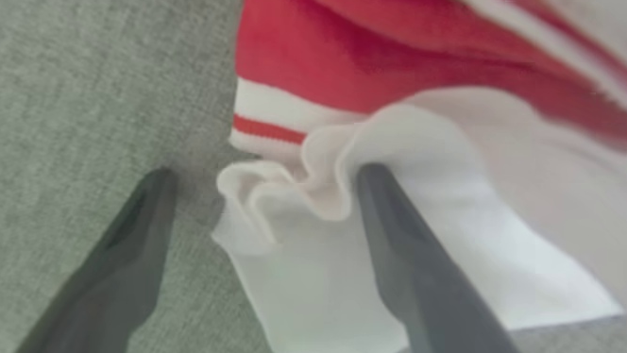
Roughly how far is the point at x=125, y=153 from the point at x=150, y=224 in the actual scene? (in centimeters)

Roughly 1.6cm

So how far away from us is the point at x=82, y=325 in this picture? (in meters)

Roughly 0.068m

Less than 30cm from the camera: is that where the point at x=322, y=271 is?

Yep

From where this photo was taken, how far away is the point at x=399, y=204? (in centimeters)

Roughly 9.0cm

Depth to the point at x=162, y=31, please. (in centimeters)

Roughly 8.1cm

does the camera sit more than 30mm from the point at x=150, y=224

Yep

